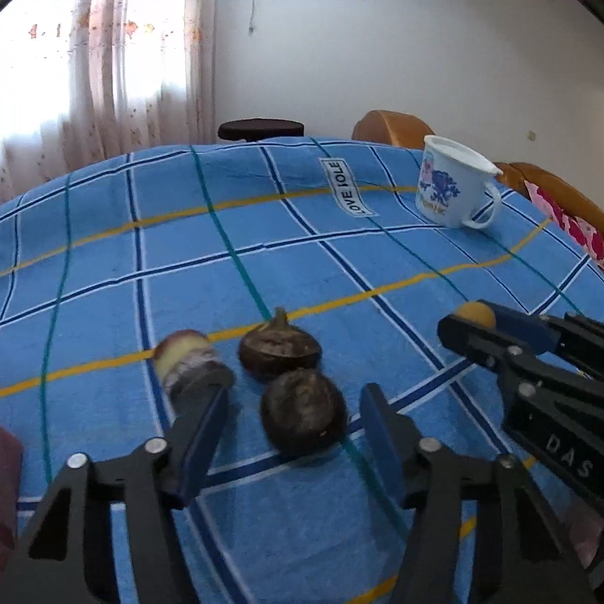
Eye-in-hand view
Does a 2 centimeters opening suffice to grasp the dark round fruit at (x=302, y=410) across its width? No
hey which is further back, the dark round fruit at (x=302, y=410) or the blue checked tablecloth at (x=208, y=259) The blue checked tablecloth
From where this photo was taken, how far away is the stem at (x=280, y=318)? 14.5 centimeters
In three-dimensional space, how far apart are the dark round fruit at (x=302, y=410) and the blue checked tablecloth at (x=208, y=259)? 14.9 centimeters
